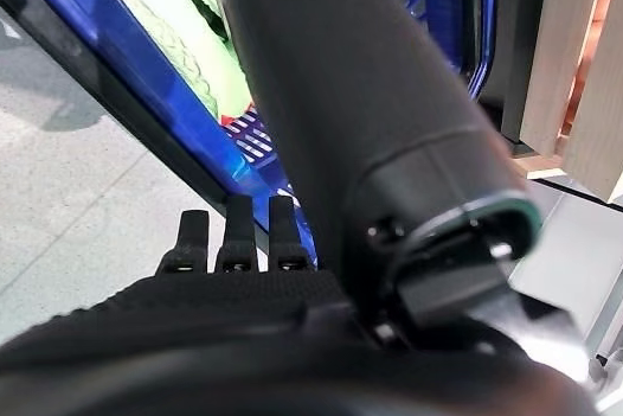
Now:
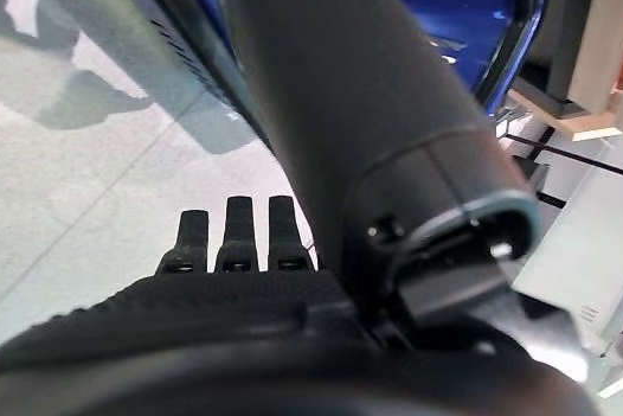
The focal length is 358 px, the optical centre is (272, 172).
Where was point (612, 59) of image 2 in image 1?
[556, 107]
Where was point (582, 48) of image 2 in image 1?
[529, 94]
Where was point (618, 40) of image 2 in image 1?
[560, 90]
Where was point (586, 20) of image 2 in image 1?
[532, 70]
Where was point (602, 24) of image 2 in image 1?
[545, 74]
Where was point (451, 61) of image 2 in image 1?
hidden
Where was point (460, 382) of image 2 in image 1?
on the gripper
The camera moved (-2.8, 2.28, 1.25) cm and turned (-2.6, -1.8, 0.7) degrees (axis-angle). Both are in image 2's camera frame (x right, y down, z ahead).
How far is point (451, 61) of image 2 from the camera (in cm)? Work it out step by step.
Same point in image 1: hidden, so can't triangulate
Estimated depth ≈ 40.1 cm
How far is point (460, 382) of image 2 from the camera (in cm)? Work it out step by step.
Same point in image 1: it moves with the camera, so can't triangulate
Estimated depth ≈ 4.7 cm
